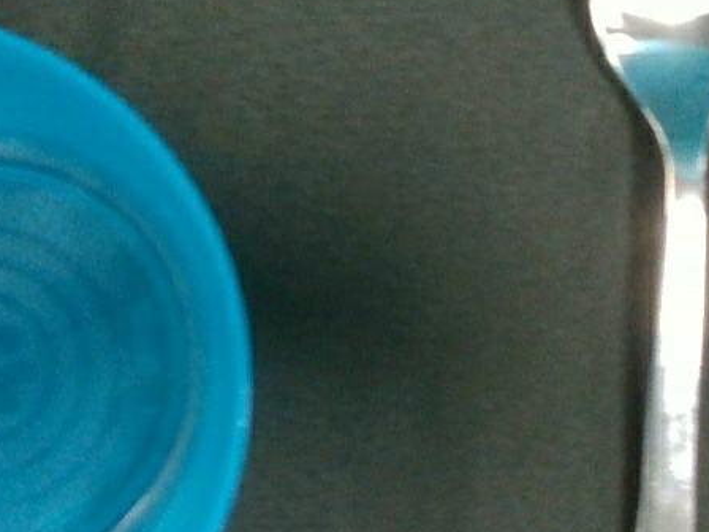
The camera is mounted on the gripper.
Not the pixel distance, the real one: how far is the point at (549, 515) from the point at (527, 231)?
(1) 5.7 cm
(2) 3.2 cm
1
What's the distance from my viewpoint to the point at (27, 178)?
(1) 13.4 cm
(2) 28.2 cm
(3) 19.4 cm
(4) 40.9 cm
3
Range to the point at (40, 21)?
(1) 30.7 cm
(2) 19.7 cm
2
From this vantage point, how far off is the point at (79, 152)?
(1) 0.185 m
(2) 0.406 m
1
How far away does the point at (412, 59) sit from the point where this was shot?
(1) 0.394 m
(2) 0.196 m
2
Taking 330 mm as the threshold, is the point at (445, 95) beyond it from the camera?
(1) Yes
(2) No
2
